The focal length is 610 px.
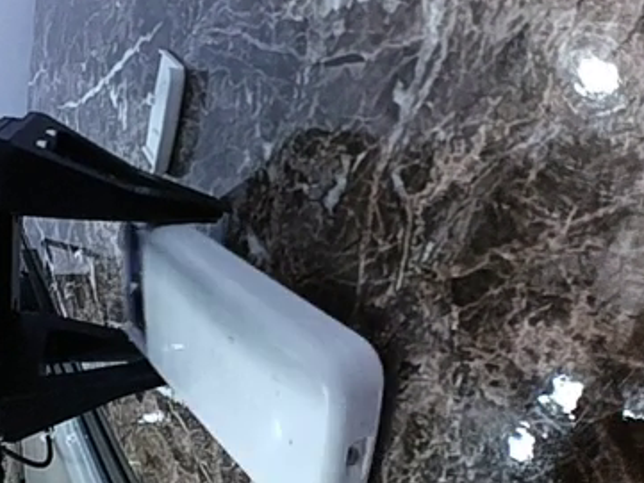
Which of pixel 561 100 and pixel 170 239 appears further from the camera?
pixel 170 239

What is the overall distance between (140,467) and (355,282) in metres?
0.223

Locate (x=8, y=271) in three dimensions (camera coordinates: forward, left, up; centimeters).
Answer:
(20.2, 11.4, -1.2)

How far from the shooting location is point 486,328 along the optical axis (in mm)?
114

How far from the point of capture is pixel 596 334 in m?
0.093

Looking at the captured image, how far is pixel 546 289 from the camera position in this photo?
0.101 m

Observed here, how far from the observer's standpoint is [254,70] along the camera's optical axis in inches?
7.34

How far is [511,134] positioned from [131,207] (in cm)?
11.8

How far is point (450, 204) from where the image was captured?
0.396 feet

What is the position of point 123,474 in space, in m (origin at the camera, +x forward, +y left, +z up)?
(0.338, 0.116, -0.143)

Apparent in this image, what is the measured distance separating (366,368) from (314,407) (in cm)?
1.4

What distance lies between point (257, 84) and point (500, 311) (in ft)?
0.363

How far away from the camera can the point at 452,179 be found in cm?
12.0

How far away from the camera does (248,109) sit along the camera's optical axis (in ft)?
0.628

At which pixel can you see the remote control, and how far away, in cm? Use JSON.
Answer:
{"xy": [254, 376], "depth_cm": 14.9}

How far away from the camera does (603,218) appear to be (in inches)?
3.61

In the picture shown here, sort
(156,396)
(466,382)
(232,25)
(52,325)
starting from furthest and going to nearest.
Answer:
1. (156,396)
2. (52,325)
3. (232,25)
4. (466,382)
